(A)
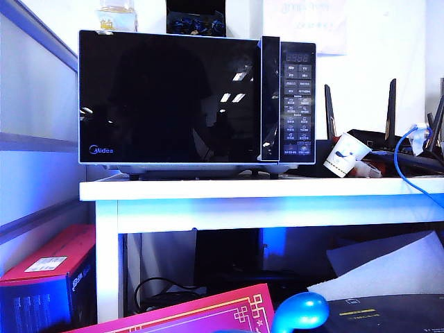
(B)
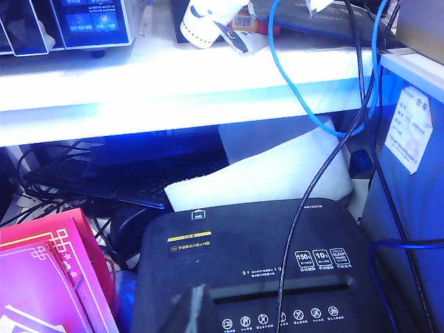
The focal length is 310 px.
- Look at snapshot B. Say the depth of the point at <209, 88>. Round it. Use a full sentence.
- The point at <209, 88> appears at a camera distance of 41 centimetres.
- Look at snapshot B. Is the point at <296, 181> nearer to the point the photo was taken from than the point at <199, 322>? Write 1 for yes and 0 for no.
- 0
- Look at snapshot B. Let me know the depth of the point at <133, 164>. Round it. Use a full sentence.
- From the look of it, the point at <133, 164> is 55 centimetres from the camera.
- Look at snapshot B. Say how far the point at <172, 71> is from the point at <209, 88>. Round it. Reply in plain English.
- Straight-line distance, the point at <172, 71> to the point at <209, 88>: 5 centimetres.
